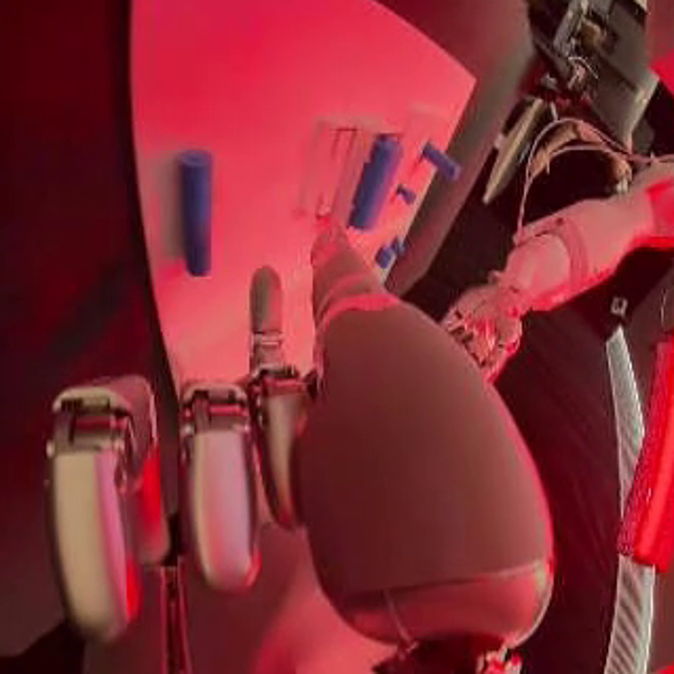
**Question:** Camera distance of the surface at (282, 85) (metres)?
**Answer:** About 0.122 metres

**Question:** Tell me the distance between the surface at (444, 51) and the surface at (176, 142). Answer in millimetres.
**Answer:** About 249 millimetres

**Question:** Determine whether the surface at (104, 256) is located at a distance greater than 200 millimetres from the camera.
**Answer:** No

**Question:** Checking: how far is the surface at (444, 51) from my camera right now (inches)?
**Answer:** About 8.2 inches

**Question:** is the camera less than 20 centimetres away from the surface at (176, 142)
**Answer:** Yes

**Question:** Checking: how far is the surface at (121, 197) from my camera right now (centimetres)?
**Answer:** About 9.3 centimetres

